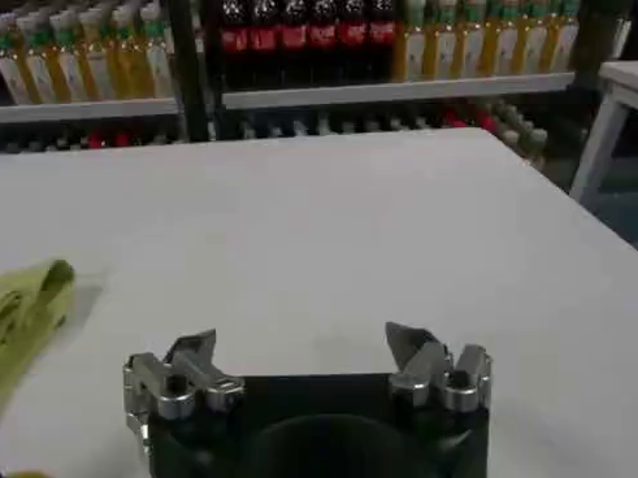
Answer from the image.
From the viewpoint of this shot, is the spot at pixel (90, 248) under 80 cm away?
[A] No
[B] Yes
[B] Yes

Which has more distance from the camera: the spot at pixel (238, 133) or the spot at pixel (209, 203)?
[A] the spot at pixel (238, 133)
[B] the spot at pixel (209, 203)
[A] the spot at pixel (238, 133)

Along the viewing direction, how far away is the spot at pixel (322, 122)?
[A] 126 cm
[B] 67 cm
[A] 126 cm

